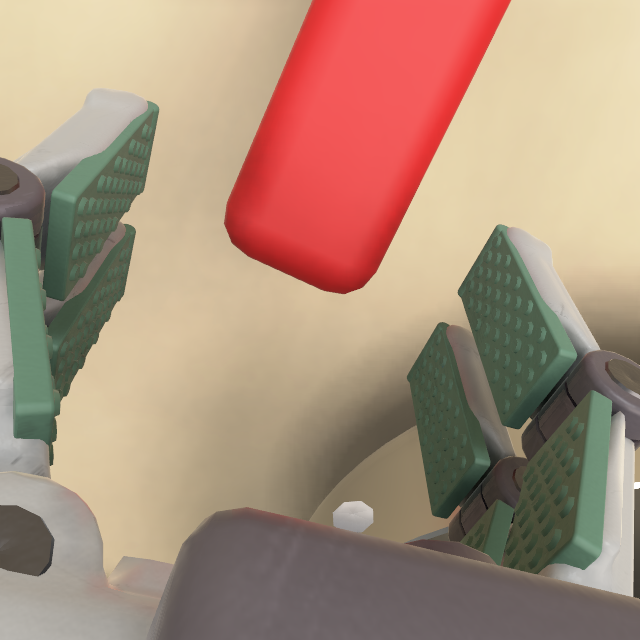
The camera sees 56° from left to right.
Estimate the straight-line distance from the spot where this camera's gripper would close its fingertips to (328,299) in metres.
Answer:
0.155

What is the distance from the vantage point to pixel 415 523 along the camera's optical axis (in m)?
0.209

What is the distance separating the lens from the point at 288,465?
1.195ft

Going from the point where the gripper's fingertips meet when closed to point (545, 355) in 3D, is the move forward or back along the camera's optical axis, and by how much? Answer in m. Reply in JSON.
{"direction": "back", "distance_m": 0.030}

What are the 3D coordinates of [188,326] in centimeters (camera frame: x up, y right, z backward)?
(-0.3, -6.6, -30.3)

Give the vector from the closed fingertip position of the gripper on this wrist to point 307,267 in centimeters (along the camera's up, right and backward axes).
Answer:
(0.7, 0.2, -2.2)

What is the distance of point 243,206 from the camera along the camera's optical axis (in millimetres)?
154

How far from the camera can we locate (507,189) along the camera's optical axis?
254 millimetres

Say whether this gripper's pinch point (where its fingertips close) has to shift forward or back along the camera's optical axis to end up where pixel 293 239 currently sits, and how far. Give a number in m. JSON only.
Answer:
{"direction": "forward", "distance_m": 0.019}

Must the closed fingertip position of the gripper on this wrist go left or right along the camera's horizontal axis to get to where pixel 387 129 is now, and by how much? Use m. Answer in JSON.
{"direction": "right", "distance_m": 0.021}

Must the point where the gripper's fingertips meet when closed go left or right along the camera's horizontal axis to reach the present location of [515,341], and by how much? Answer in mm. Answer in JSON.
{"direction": "right", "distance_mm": 42}

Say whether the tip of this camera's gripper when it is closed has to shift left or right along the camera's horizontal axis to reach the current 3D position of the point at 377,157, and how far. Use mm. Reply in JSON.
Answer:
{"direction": "right", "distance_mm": 19}

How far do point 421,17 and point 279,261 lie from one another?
6.8cm

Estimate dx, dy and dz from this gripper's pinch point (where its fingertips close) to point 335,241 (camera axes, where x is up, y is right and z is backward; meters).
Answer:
(0.013, 0.009, -0.019)

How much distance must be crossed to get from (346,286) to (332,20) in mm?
65

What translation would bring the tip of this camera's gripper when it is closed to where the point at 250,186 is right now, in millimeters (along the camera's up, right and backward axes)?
(27, -13, -17)

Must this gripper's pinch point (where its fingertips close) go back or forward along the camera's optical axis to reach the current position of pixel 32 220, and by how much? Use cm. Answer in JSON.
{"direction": "back", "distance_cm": 5.2}

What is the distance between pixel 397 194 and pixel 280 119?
0.113ft

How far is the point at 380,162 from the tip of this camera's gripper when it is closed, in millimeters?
40

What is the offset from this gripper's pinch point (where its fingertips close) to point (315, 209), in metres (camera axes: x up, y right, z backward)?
(0.021, 0.004, -0.017)
